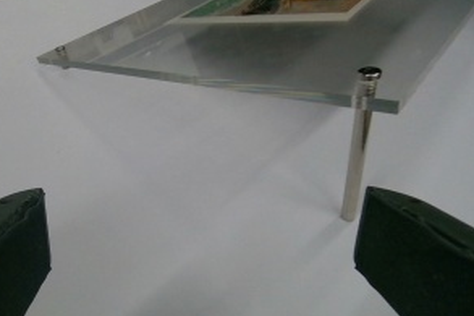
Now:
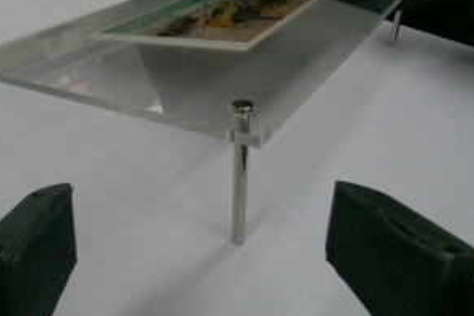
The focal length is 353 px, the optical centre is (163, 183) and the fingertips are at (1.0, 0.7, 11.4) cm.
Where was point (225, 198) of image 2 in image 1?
[328, 175]
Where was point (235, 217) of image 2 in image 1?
[347, 192]
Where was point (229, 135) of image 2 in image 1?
[355, 103]
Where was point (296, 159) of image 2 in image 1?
[402, 133]
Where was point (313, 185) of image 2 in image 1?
[424, 159]
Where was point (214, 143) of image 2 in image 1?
[310, 119]
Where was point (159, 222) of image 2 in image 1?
[262, 200]
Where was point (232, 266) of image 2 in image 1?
[341, 244]
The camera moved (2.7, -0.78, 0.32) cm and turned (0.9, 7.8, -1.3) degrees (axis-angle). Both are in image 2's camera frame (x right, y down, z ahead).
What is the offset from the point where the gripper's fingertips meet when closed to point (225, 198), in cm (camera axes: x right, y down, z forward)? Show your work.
Match in image 1: (328, 175)
Lens distortion: small
Without the rotation = (328, 175) rotated by (-0.9, -7.8, 1.3) degrees = (273, 184)
Disparity in x = 273 - 225 = 48 px
Pixels from centre = 273 - 163 = 110 px
Depth = (focal length · move right - pixels from centre · move ahead) / disparity = (353 · 2.7 - 110 · 0.32) / 48 = (953.1 - 35.2) / 48 = 917.9 / 48 = 19.1 cm
Right of the camera = (x - centre x) · depth / focal length = (225 - 163) · 19.1 / 353 = 3.4 cm
Down from the camera = (y - centre y) · depth / focal length = (198 - 183) · 19.1 / 353 = 0.8 cm
Offset = (right, down, depth) - fingertips = (3.4, 0.8, 19.1) - (1.0, 0.7, 11.4) = (2.4, 0.1, 7.7) cm
Would closing now pinch that exact spot? no
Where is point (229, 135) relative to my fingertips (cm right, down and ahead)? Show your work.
Match in image 1: (355, 103)
Lens distortion: small
Without the rotation = (355, 103) rotated by (-0.9, -7.8, 1.3) degrees = (298, 117)
Disparity in x = 298 - 229 = 69 px
Pixels from centre = 298 - 163 = 135 px
Depth = (focal length · move right - pixels from centre · move ahead) / disparity = (353 · 2.7 - 135 · 0.32) / 69 = (953.1 - 43.2) / 69 = 909.9 / 69 = 13.2 cm
Right of the camera = (x - centre x) · depth / focal length = (229 - 163) · 13.2 / 353 = 2.5 cm
Down from the camera = (y - centre y) · depth / focal length = (135 - 183) · 13.2 / 353 = -1.8 cm
Offset = (right, down, depth) - fingertips = (2.5, -1.8, 13.2) - (1.0, 0.7, 11.4) = (1.5, -2.5, 1.8) cm
Would closing now pinch that exact spot? no
